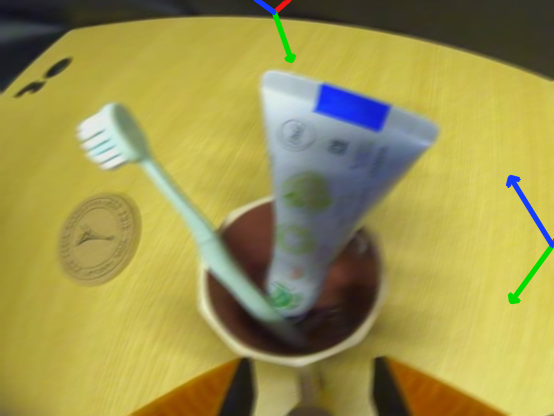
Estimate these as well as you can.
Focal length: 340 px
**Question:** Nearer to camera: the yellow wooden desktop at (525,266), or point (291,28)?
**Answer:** The yellow wooden desktop at (525,266)

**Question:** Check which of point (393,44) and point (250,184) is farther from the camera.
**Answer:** Point (393,44)

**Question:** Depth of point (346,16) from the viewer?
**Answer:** Around 33.0 centimeters

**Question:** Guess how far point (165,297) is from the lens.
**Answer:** Around 22.6 centimeters

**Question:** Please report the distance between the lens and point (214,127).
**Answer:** Around 29.5 centimeters

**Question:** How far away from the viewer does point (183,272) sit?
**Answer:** Around 23.3 centimeters

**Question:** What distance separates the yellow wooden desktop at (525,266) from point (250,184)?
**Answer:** Around 22.1 centimeters

